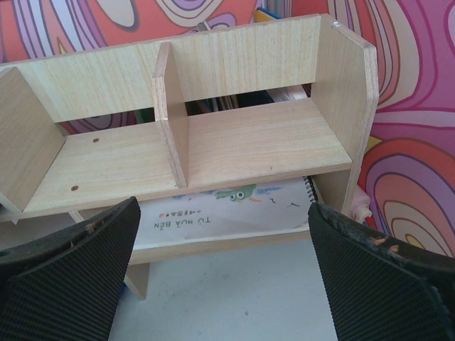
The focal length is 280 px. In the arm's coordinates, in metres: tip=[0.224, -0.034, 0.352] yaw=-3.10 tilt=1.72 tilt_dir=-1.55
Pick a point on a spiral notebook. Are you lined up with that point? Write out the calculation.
Spiral notebook: at (253, 209)
Spot straight below the gripper: (241, 292)
Offset right in the picture ≈ 0.012 m
Offset up in the picture ≈ 0.171 m
Picture right, in the arm's axes = (cos(yaw), sin(yaw)) = (cos(-3.10), sin(-3.10)) = (-0.999, -0.042)
Picture up, in the arm's axes = (-sin(yaw), cos(yaw)) = (0.042, -0.999)
Move = offset right * picture right + offset up * picture up = 0.012 * (-0.999, -0.042) + 0.171 * (0.042, -0.999) = (-0.005, -0.171) m
New position = tip + move = (0.224, -0.034) + (-0.005, -0.171) = (0.219, -0.205) m
Length of the move = sqrt((-0.005)^2 + (-0.171)^2) = 0.171 m
Lined up (within 0.02 m)? 0.171 >= 0.02, so no
